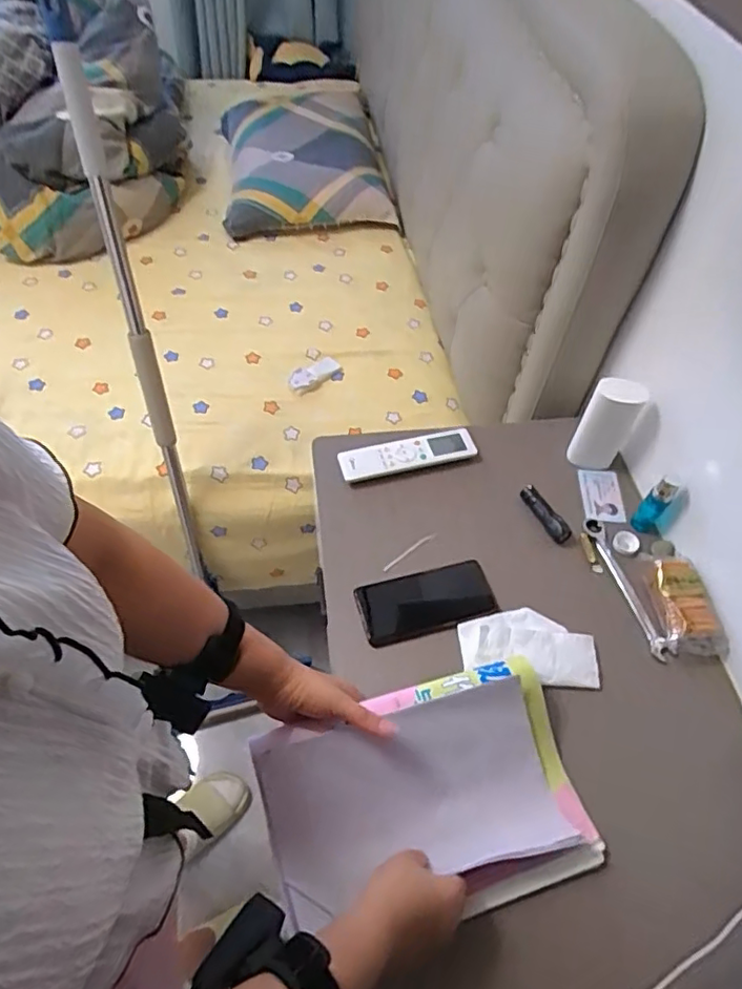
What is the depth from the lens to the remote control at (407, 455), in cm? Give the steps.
Edge pixels: (340, 469), (473, 440)
Physical span across the view: about 19.7 cm
Span in the image = sqrt((473 - 340)^2 + (469 - 440)^2) = 136 px
Focal length: about 610 px
Distance from the camera = focal length * physical span / span in the image = 610 * 19.7 / 136 = 88.4 cm
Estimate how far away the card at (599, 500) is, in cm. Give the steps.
Edge pixels: (602, 471), (602, 522)
Physical span across the view: about 7.4 cm
Span in the image = 522 - 471 = 51 px
Distance from the camera = focal length * physical span / span in the image = 610 * 7.4 / 51 = 88.5 cm
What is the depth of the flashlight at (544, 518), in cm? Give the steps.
Edge pixels: (523, 487), (567, 542)
Physical span across the view: about 9.4 cm
Span in the image = sqrt((567 - 523)^2 + (542 - 487)^2) = 70 px
Distance from the camera = focal length * physical span / span in the image = 610 * 9.4 / 70 = 81.9 cm
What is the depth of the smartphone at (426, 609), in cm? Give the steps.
Edge pixels: (361, 620), (490, 586)
Physical span across the view: about 16.4 cm
Span in the image = sqrt((490 - 361)^2 + (620 - 586)^2) = 133 px
Distance from the camera = focal length * physical span / span in the image = 610 * 16.4 / 133 = 75.2 cm
